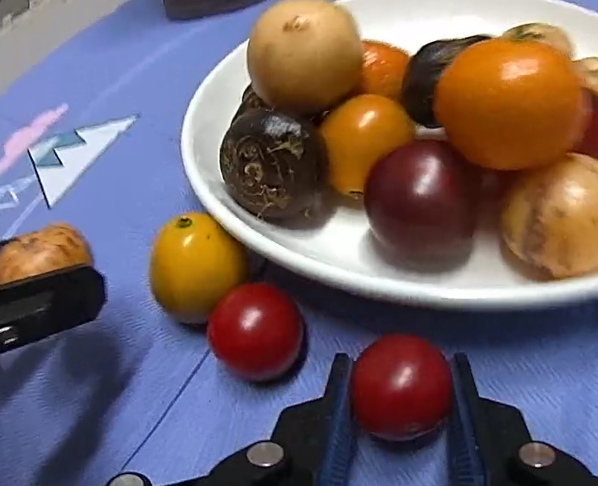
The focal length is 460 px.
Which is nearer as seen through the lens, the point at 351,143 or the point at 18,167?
the point at 351,143

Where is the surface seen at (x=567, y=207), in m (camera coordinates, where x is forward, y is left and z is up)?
(0.114, -0.076, 0.011)

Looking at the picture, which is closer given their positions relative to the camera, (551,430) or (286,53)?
(551,430)

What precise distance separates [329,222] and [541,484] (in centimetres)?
12.8

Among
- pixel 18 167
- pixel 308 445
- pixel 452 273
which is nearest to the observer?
pixel 308 445

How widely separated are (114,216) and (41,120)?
0.210 m

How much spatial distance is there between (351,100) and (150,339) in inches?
4.69

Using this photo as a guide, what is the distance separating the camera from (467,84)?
118 mm

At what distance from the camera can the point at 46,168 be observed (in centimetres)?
29.0

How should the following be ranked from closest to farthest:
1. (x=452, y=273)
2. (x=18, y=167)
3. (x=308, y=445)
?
(x=308, y=445) < (x=452, y=273) < (x=18, y=167)

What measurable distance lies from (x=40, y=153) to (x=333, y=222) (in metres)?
0.262

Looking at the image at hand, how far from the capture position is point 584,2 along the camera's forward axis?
1.006ft

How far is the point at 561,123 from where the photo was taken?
109 mm

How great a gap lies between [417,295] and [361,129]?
0.071 m

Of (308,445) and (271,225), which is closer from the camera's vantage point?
(308,445)

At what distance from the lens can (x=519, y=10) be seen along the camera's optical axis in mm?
246

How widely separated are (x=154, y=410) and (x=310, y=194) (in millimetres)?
95

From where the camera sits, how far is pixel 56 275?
0.400ft

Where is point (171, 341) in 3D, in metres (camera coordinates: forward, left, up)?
(0.167, 0.050, -0.037)

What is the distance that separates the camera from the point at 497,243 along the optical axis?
151mm

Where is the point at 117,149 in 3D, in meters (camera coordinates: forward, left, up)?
(0.275, 0.119, 0.059)

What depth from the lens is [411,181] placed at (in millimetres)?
134

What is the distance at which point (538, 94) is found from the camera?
4.22 inches
